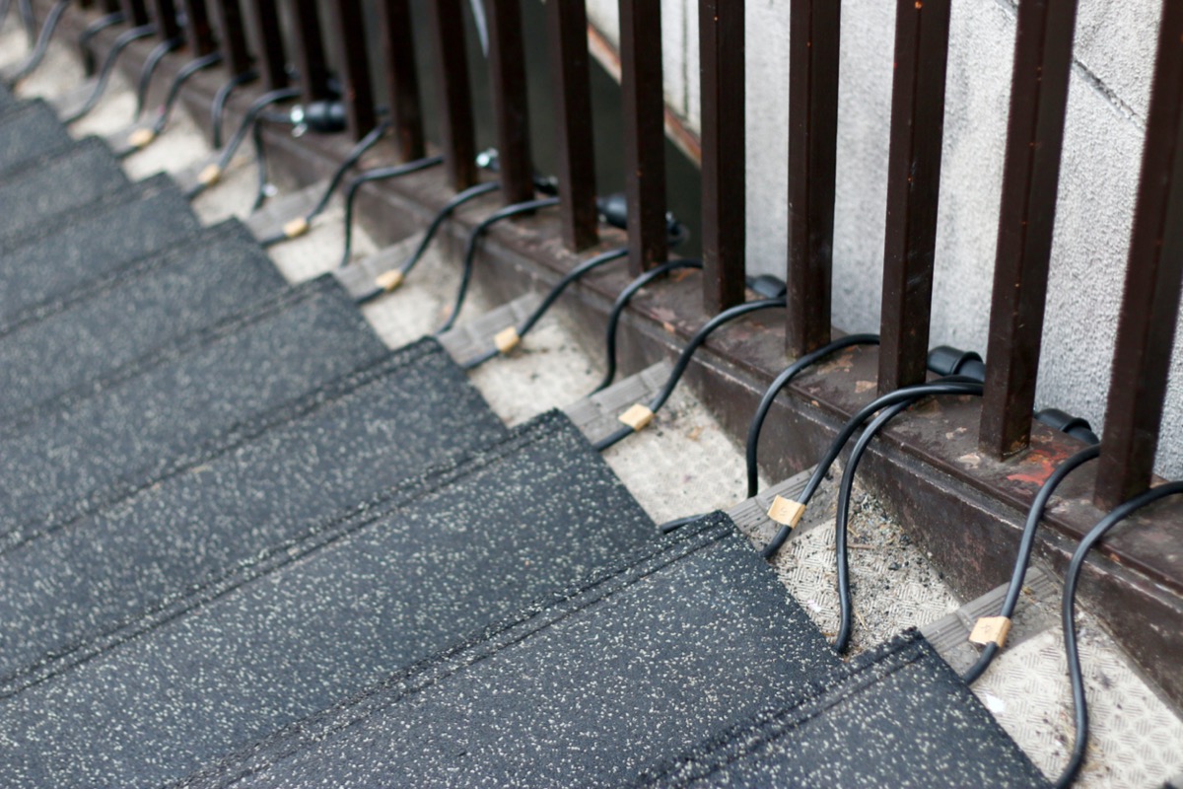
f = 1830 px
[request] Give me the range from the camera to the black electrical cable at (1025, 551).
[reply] 1.39 metres.
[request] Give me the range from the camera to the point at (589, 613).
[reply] 1.46 metres.
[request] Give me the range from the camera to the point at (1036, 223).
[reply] 1.37 metres.
